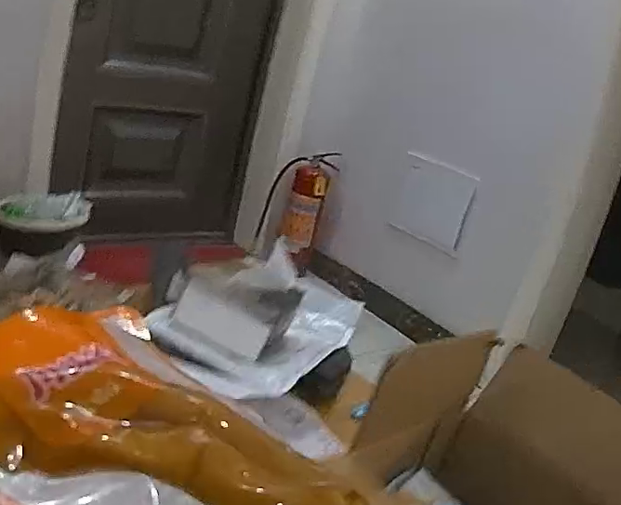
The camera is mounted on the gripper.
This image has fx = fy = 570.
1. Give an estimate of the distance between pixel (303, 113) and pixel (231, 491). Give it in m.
2.294 metres
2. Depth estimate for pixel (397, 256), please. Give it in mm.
2076 millimetres
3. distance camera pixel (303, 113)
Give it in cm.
231.3 centimetres
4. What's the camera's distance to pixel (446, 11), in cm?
187.0 centimetres
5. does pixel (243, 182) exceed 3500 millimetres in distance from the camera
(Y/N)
N
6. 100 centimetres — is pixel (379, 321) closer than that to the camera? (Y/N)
N
